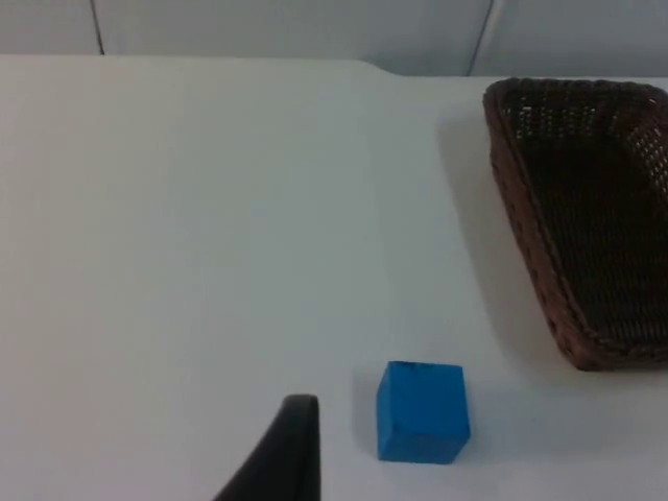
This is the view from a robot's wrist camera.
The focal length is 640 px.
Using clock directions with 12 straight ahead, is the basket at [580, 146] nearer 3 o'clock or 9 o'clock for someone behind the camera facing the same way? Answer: 3 o'clock
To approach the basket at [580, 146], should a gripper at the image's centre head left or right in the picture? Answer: right
